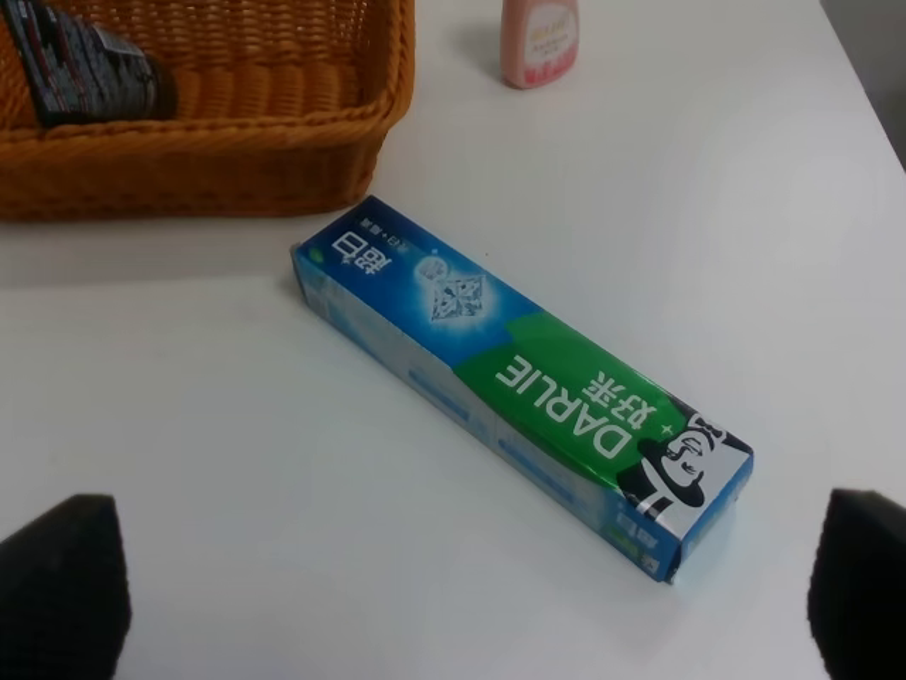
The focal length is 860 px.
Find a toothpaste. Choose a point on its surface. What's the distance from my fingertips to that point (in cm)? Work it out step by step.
Where the fingertips would meet: pixel (474, 555), depth ≈ 12.0 cm
Toothpaste: pixel (521, 386), depth ≈ 38.4 cm
Ahead = object depth − fingertip depth = 38.4 − 12.0 = 26.4 cm
Right of the fingertips ≈ 2.6 cm
Down from the fingertips ≈ -0.9 cm
Distance = √(ahead² + right² + down²) = √(26.4² + 2.6² + (-0.9)²) = 26.5 cm
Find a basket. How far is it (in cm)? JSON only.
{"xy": [214, 156], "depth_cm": 44.3}
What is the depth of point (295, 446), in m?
0.418
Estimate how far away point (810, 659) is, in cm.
35.3
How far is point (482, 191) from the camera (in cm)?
51.7
